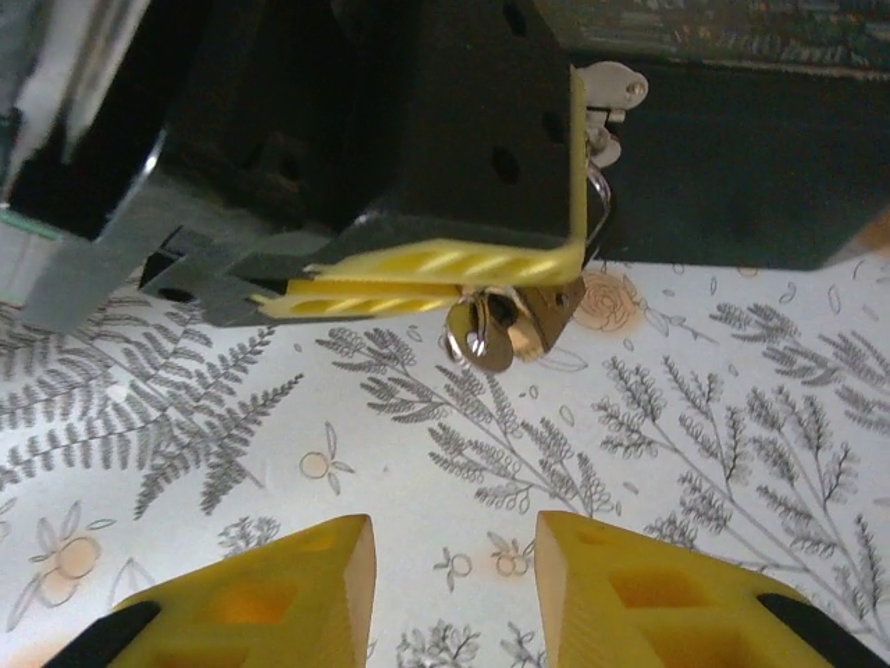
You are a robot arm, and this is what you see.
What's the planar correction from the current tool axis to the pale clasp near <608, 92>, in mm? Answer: Right: 40mm and up: 69mm
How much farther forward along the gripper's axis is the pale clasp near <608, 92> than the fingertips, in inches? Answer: 3.2in
